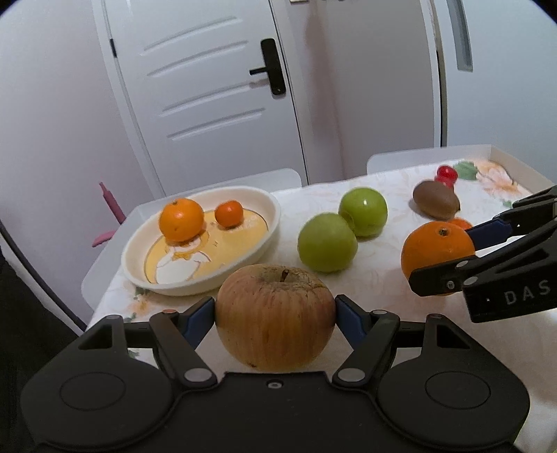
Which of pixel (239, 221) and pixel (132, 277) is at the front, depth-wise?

Pixel (132, 277) is the nearer one.

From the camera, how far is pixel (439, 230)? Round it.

Maybe 15 centimetres.

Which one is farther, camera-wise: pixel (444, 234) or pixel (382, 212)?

The more distant is pixel (382, 212).

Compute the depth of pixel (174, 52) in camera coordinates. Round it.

The depth is 89 centimetres.

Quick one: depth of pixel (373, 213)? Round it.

25 centimetres or so.

